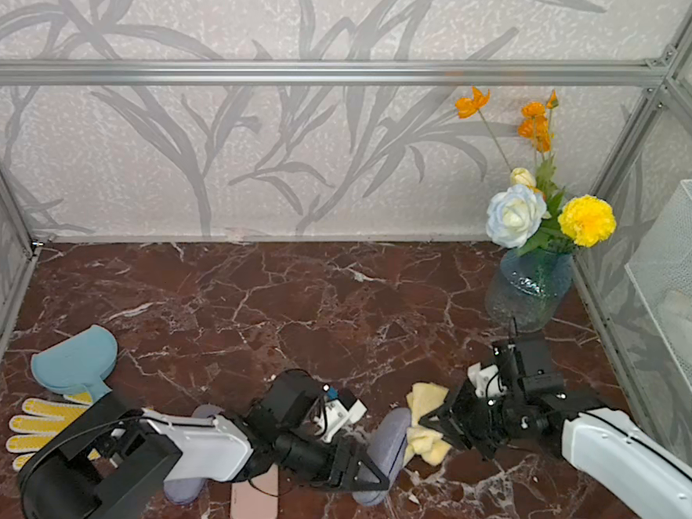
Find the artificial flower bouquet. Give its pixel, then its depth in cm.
(534, 212), 79.9 cm
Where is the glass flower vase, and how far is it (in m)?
(523, 290), 1.004 m
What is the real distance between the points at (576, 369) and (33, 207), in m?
1.102
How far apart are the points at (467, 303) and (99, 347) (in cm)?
70.7
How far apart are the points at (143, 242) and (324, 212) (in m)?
0.392
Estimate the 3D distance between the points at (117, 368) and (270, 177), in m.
0.476
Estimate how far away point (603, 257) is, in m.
1.201
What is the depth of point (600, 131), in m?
1.079
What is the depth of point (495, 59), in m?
0.969
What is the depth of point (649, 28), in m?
0.931
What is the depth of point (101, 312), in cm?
112.4
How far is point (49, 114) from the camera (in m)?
1.042
